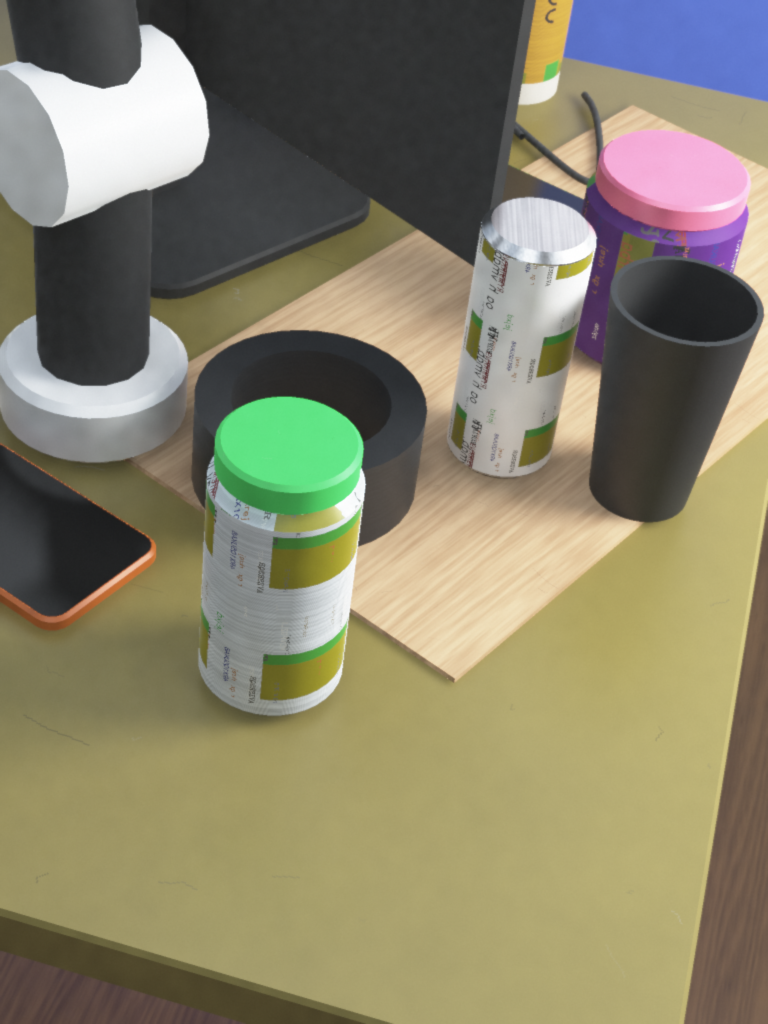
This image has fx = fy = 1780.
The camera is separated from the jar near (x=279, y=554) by 68.6 cm.
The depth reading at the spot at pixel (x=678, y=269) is 83.9 cm.
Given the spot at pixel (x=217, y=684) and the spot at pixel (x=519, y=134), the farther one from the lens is the spot at pixel (x=519, y=134).
